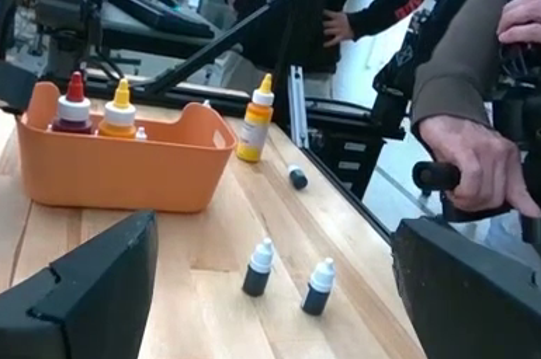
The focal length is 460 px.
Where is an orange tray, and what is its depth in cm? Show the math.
Pixel: (96, 171)
Edges: (18, 140), (224, 169)
Span in pixels = sqrt((224 - 18)^2 + (169 - 140)^2) = 208 px
Real span ≈ 18.8 cm
Depth = focal length * real span / span in pixels = 460 * 18.8 / 208 = 41.6 cm
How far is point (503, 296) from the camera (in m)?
0.069
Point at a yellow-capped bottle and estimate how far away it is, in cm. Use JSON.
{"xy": [257, 118], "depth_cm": 63.7}
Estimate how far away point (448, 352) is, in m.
0.083
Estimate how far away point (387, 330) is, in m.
0.392
